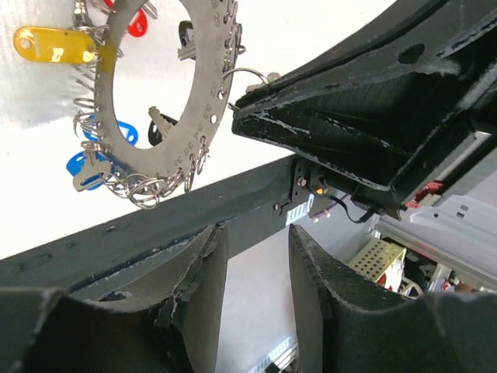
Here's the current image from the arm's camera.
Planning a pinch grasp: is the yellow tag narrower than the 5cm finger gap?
yes
